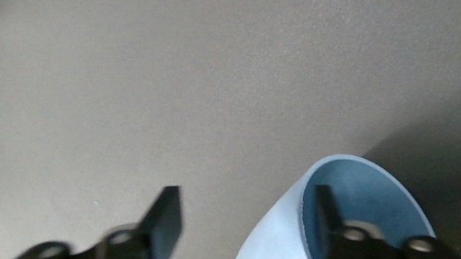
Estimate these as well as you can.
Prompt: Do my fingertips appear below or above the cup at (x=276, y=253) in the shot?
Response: Above

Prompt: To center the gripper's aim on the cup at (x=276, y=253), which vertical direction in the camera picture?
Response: Down

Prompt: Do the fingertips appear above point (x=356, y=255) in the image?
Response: Yes

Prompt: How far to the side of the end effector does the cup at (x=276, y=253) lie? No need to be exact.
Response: Right: 13 millimetres

